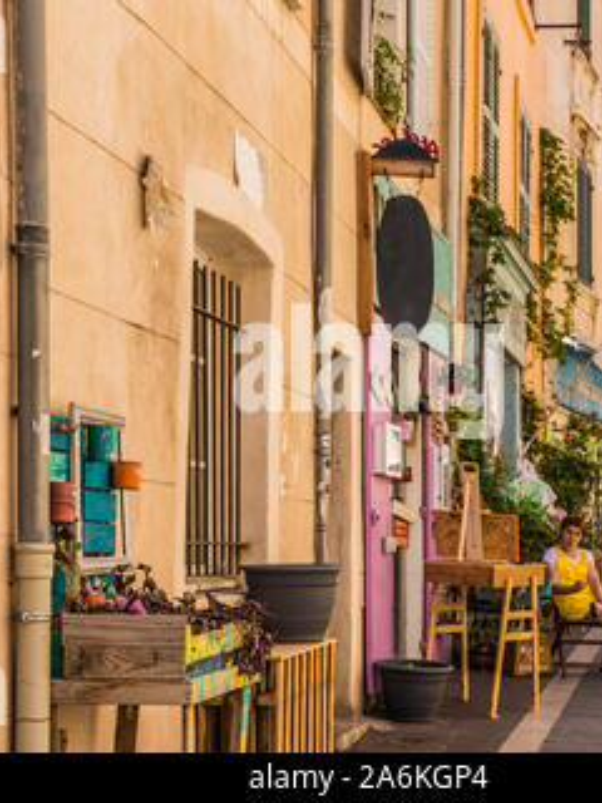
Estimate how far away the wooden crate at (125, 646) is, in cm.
506.6
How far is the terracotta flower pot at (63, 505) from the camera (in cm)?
524.6
